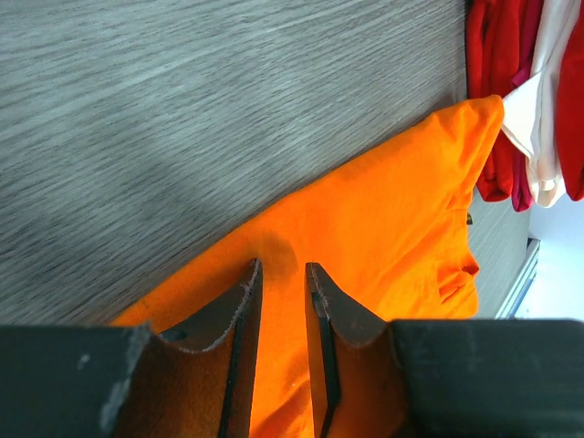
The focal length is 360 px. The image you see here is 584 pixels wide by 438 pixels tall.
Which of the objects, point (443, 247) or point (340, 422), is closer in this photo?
point (340, 422)

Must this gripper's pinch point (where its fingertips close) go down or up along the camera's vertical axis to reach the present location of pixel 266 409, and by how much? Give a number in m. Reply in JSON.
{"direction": "down", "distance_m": 0.068}

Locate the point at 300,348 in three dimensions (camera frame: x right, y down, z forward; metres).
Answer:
(0.004, 0.061, 0.171)

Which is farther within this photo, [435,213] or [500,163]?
[500,163]

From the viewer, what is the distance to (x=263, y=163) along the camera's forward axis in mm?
144

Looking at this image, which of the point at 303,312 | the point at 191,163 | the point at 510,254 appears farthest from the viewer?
the point at 510,254

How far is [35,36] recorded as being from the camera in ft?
0.281

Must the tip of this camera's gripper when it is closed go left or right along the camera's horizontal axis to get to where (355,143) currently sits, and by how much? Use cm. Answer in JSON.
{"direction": "right", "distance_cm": 3.5}

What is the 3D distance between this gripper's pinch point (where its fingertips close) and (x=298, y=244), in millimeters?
14

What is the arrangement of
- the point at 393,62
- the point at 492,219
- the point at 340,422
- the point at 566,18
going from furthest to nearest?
the point at 492,219
the point at 566,18
the point at 393,62
the point at 340,422

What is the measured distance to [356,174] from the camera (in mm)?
177

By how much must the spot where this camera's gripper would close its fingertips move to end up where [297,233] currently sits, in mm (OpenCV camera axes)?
(5, -13, 8)

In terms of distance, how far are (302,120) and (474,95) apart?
0.580ft

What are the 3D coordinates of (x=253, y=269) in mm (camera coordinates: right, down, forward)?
(-14, 18, 129)

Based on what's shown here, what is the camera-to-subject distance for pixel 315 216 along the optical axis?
0.535ft

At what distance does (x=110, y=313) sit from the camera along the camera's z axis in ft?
0.373

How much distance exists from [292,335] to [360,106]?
0.117 metres

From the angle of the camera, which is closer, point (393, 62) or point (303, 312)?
point (303, 312)

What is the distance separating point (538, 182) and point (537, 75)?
0.086 metres

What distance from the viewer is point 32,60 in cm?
8.6

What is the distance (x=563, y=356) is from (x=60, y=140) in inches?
4.37

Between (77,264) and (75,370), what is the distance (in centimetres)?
8.4

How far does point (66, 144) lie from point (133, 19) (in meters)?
0.040

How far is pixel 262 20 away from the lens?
0.421ft

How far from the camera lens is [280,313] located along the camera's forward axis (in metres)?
0.159

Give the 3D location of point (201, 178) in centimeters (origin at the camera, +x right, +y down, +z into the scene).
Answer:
(-3.2, -1.5, 12.6)

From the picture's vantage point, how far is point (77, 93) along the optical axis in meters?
0.094
